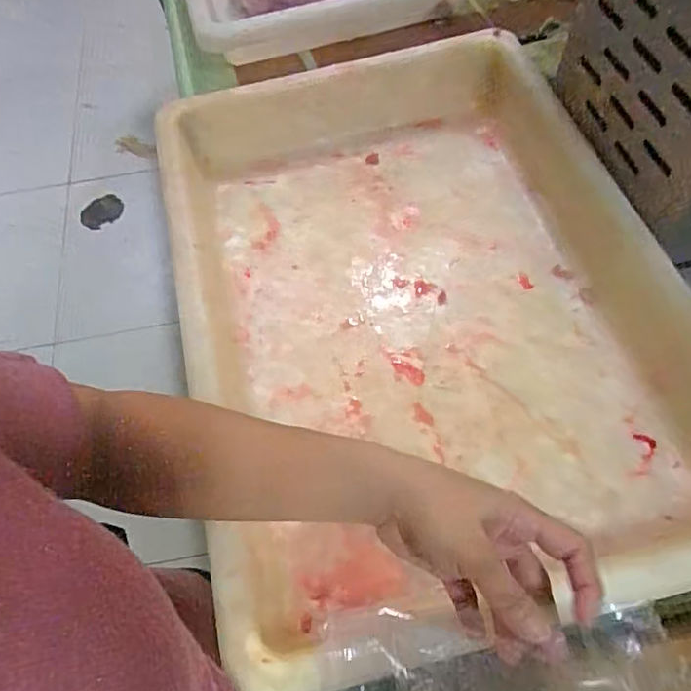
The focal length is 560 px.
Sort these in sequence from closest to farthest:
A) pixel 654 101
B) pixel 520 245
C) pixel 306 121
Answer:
pixel 654 101 → pixel 520 245 → pixel 306 121

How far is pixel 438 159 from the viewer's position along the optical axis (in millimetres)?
661

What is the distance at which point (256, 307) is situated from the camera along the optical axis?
1.836ft

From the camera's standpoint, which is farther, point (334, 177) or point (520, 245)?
point (334, 177)

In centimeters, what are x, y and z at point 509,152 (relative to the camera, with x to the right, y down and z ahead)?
(18.6, -22.0, 64.9)

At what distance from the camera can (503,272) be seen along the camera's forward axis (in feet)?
1.872

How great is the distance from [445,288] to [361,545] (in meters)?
0.263

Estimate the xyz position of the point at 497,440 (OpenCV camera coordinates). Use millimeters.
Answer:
(132, 83, 497)

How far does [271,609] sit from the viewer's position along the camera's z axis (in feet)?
1.280

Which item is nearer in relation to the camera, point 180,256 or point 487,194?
point 180,256

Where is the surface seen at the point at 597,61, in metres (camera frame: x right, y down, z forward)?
(0.231, -0.260, 0.525)

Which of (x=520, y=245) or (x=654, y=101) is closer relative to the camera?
(x=654, y=101)

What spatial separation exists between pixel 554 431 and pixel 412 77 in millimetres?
428

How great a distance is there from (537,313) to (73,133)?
1796 mm

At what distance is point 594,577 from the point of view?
299 mm

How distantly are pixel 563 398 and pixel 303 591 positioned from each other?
279 millimetres

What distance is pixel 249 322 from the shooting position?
549mm

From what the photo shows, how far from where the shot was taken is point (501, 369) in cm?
52.4

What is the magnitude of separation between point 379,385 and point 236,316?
15.6cm

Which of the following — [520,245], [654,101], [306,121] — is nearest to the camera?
[654,101]

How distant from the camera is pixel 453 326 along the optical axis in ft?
1.794

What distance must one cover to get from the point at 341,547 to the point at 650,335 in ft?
1.071

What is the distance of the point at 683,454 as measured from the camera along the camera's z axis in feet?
1.541
